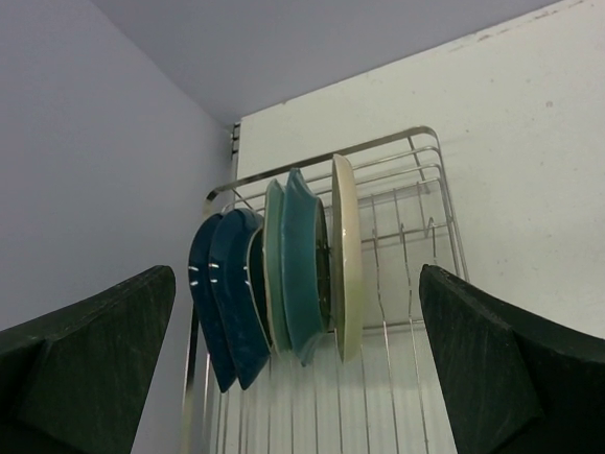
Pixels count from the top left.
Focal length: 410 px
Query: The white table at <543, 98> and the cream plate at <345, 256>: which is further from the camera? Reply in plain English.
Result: The more distant is the white table.
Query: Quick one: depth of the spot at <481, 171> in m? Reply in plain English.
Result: Around 0.489 metres.
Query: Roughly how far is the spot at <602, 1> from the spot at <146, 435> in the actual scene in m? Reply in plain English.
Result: About 0.771 metres apart.
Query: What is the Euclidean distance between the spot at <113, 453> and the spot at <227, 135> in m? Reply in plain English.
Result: It comes to 0.705 metres.
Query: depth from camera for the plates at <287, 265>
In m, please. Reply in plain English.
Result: Somewhere near 0.335 metres.
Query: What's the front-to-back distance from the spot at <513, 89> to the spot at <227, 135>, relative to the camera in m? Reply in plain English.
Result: Roughly 0.255 metres.
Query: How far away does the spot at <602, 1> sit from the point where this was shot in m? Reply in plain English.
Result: It's 0.501 metres away.
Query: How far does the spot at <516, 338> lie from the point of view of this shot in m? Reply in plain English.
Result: I'd estimate 0.080 metres.
